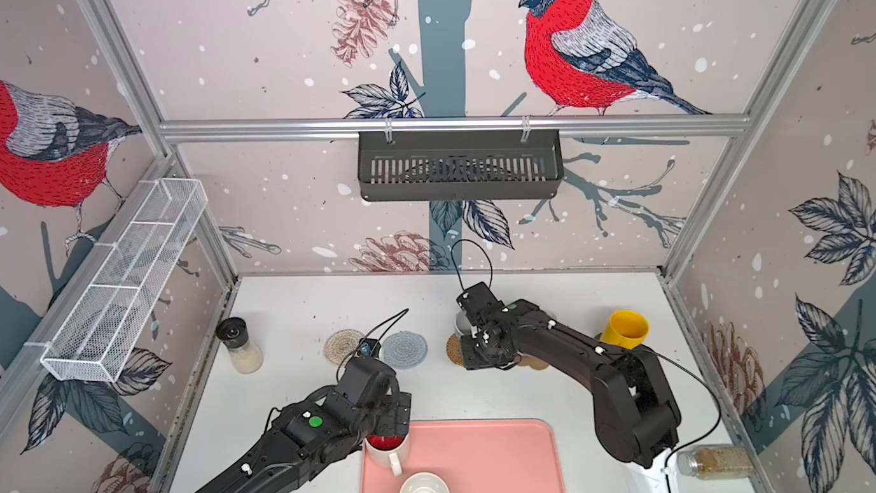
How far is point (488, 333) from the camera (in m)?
0.758
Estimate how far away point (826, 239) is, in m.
0.764
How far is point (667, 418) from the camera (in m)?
0.588
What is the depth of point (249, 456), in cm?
50.9
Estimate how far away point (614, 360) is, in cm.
59.9
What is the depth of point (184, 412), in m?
1.037
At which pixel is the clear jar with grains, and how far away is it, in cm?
(721, 462), 85.0 cm
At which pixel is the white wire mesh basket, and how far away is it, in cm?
(173, 206), 93.8 cm
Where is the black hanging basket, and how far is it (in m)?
(457, 167), 1.073 m
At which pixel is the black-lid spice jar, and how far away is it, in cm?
(232, 332), 97.4 cm
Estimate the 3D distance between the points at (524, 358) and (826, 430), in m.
0.541
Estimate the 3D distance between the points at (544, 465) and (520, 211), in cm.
60.1
